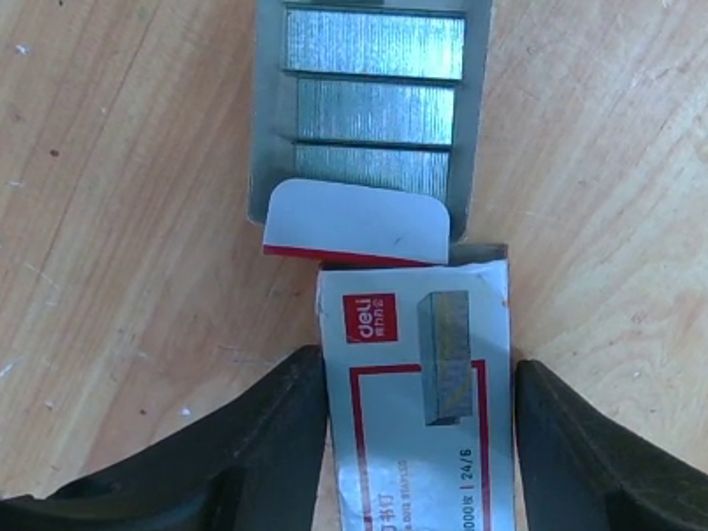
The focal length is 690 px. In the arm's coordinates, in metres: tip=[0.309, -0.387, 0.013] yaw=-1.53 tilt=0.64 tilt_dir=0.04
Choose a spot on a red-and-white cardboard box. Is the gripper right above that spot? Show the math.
Red-and-white cardboard box: pixel (413, 338)
Spot straight below the gripper: (418, 369)
Error right in the picture ≈ -0.001 m
Error up in the picture ≈ 0.011 m
Picture right, in the arm's axes = (cos(yaw), sin(yaw)) = (cos(-1.53), sin(-1.53)) = (0.041, -0.999)
Picture up, in the arm's axes = (-sin(yaw), cos(yaw)) = (0.999, 0.041)
Move = error right × picture right + error up × picture up = -0.001 × (0.041, -0.999) + 0.011 × (0.999, 0.041) = (0.011, 0.001) m
New position = tip + move = (0.309, -0.387) + (0.011, 0.001) = (0.320, -0.386) m
Distance to move = √(0.011² + 0.001²) = 0.011 m
Lined up (within 0.02 m)? 0.011 < 0.02, so yes
